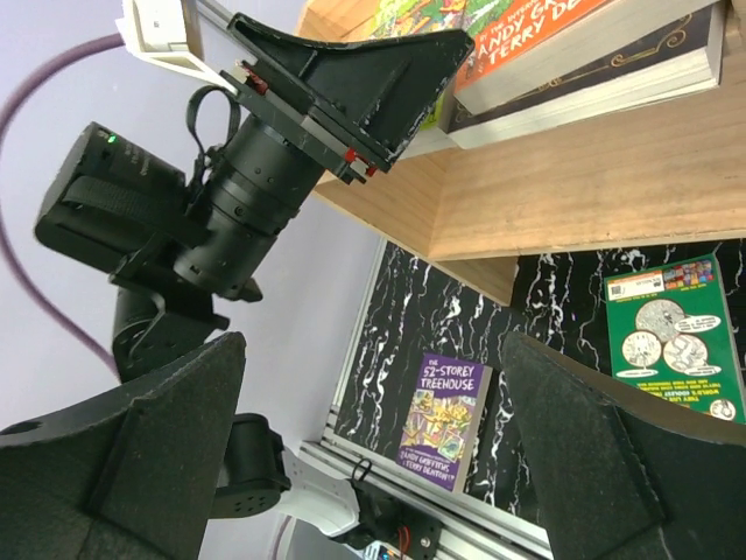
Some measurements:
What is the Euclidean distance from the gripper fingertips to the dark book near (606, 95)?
Distance from the fingertips to the dark book near (606, 95): 182 mm.
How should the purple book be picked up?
Grip it gently but firmly, keeping it closed
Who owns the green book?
Can't tell from the photo
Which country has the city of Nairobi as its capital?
Nairobi is the capital of Kenya.
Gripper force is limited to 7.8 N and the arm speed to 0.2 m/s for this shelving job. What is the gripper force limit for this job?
7.8 N
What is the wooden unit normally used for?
Holding and storing books
